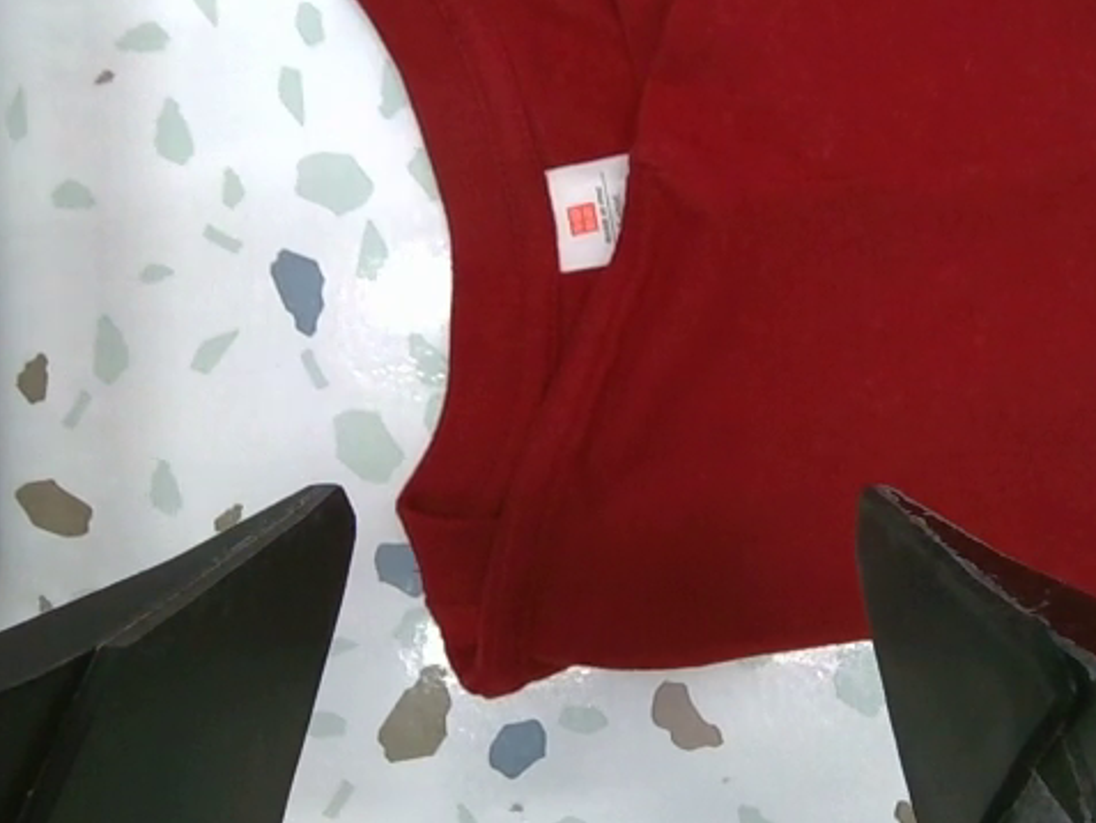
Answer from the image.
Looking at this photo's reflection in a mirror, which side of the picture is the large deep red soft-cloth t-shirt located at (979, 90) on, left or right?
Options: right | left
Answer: left
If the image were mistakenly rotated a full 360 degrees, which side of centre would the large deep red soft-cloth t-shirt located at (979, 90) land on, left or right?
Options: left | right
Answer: right
